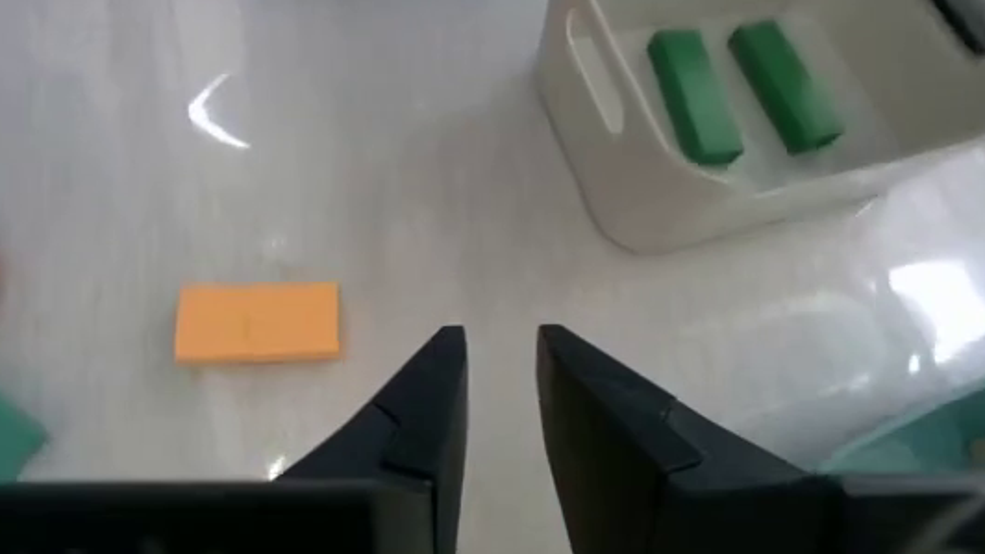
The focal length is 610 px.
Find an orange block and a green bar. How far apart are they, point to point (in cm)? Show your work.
Orange block: pixel (265, 321), depth ≈ 23.1 cm
Green bar: pixel (791, 99), depth ≈ 29.6 cm
Difference across the image ≈ 26.0 cm
Depth difference = 29.6 − 23.1 = 6.5 cm
Straight-line distance = √(difference across the image² + depth difference²) = √(26.0² + 6.5²) = 26.8 cm
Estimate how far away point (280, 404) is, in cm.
23.0
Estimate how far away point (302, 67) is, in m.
0.291
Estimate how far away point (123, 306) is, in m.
0.238
